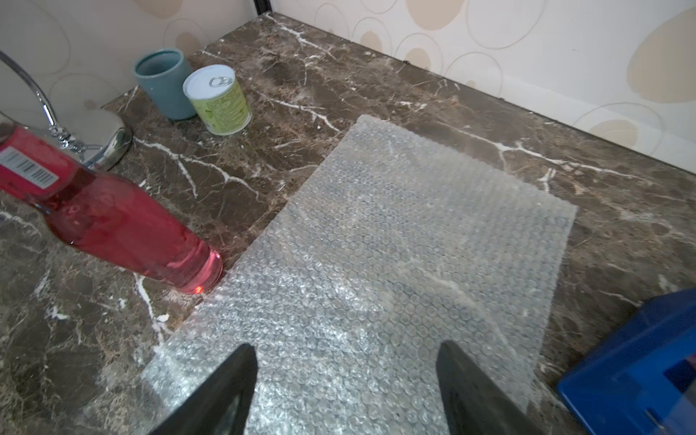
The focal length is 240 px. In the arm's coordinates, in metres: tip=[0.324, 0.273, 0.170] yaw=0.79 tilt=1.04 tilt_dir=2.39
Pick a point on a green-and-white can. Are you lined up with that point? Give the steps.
Green-and-white can: pixel (220, 101)
Going straight down, the gripper lands at: (356, 372)
Gap right in the image ≈ -0.187 m
Gap up in the image ≈ 0.302 m
Image right, in the arm's axes = (cos(yaw), sin(yaw)) = (cos(0.79), sin(0.79)) = (0.704, 0.710)
Image up, in the arm's axes = (-sin(yaw), cos(yaw)) = (-0.710, 0.704)
Move = gap right × image right + gap up × image up = -0.187 × (0.704, 0.710) + 0.302 × (-0.710, 0.704) = (-0.346, 0.080) m
Goal = tip + move = (0.324, 0.273) + (-0.346, 0.080) = (-0.022, 0.353) m
Length of the move = √((-0.346)² + 0.080²) = 0.355 m
Lined up (within 0.02 m)? 0.355 ≥ 0.02, so no
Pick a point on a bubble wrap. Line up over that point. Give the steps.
Bubble wrap: pixel (395, 225)
Going straight down, the gripper lands at: (356, 372)
Gap right in the image ≈ 0.050 m
Gap up in the image ≈ 0.144 m
Image right, in the arm's axes = (cos(yaw), sin(yaw)) = (cos(0.79), sin(0.79)) = (0.704, 0.710)
Image up, in the arm's axes = (-sin(yaw), cos(yaw)) = (-0.710, 0.704)
Move = gap right × image right + gap up × image up = 0.050 × (0.704, 0.710) + 0.144 × (-0.710, 0.704) = (-0.067, 0.137) m
Goal = tip + move = (0.324, 0.273) + (-0.067, 0.137) = (0.257, 0.410) m
Length of the move = √((-0.067)² + 0.137²) = 0.153 m
Lined up before the move (within 0.02 m)? 0.153 ≥ 0.02, so no
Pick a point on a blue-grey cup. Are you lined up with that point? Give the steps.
Blue-grey cup: pixel (162, 87)
Going straight down, the gripper lands at: (356, 372)
Gap right in the image ≈ -0.276 m
Gap up in the image ≈ 0.329 m
Image right, in the arm's axes = (cos(yaw), sin(yaw)) = (cos(0.79), sin(0.79)) = (0.704, 0.710)
Image up, in the arm's axes = (-sin(yaw), cos(yaw)) = (-0.710, 0.704)
Move = gap right × image right + gap up × image up = -0.276 × (0.704, 0.710) + 0.329 × (-0.710, 0.704) = (-0.428, 0.036) m
Goal = tip + move = (0.324, 0.273) + (-0.428, 0.036) = (-0.104, 0.309) m
Length of the move = √((-0.428)² + 0.036²) = 0.430 m
Lined up (within 0.02 m)? 0.430 ≥ 0.02, so no
